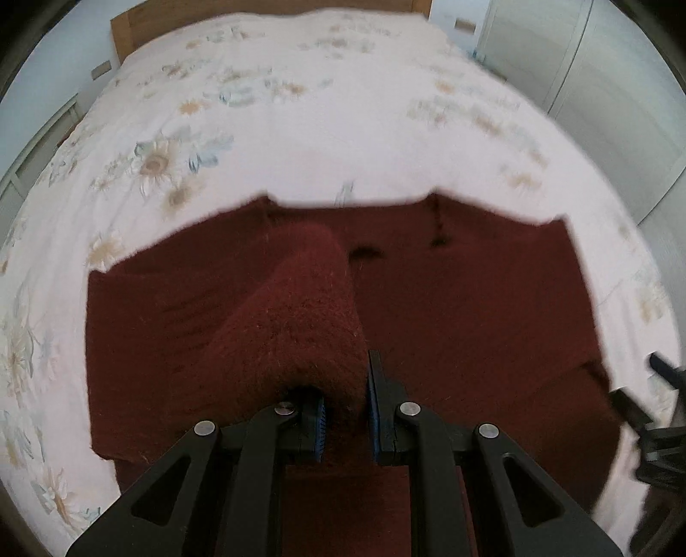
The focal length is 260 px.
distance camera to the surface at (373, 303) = 19.1 cm
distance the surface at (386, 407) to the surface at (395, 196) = 22.1 cm
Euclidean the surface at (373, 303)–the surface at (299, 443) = 13.5 cm
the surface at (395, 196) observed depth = 25.1 cm
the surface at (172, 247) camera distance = 19.0 cm
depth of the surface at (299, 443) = 6.4 cm
